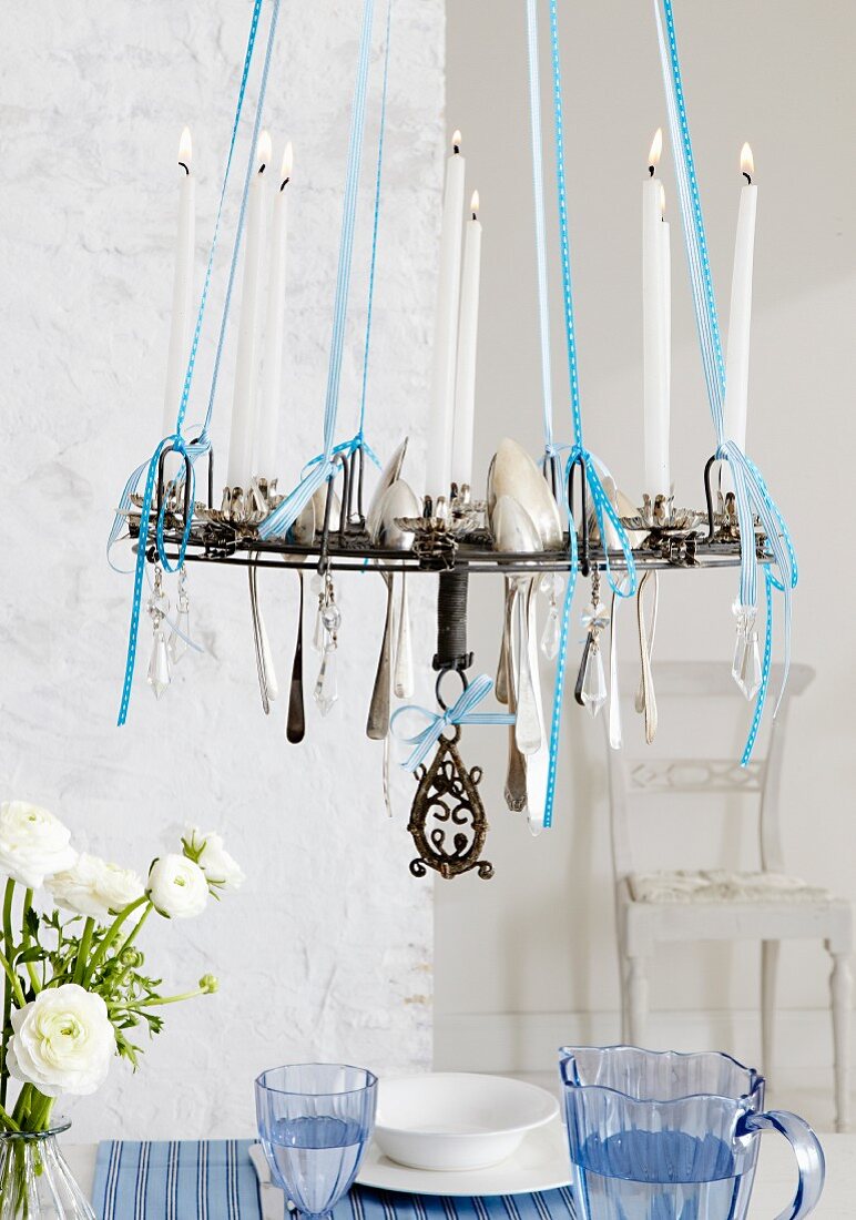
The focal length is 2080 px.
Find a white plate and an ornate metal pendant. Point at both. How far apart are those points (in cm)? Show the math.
White plate: pixel (493, 1180), depth: about 173.2 cm
Ornate metal pendant: pixel (449, 816), depth: about 148.9 cm
Difference in the image plane: about 33.0 cm
Depth difference = 173.2 - 148.9 = 24.3 cm
Distance = sqrt(difference in the image plane^2 + depth difference^2) = sqrt(33.0^2 + 24.3^2) = 41.0 cm
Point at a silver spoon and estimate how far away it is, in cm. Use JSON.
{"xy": [395, 541], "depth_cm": 133.7}
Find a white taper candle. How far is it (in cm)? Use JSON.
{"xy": [447, 327], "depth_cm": 133.0}
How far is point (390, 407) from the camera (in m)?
2.38
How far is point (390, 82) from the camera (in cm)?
241.3
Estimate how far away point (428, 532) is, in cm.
129.6
